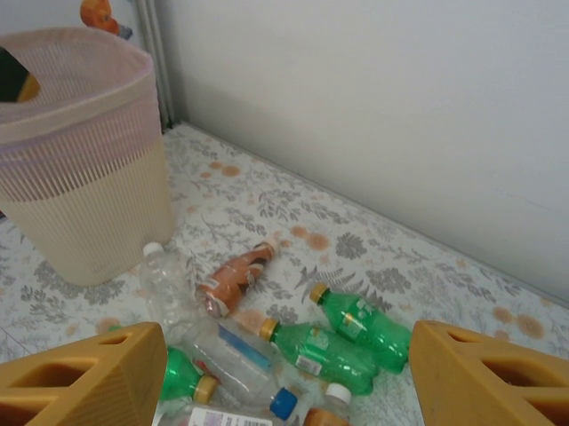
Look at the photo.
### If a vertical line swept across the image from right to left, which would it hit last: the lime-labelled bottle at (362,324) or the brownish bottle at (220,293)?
the brownish bottle

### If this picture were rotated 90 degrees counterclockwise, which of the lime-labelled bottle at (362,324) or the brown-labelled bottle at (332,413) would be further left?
the lime-labelled bottle

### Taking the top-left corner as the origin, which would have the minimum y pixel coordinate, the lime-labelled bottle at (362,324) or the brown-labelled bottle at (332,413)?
the lime-labelled bottle

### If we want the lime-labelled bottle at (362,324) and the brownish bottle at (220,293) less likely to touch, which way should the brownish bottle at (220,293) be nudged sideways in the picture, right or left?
left

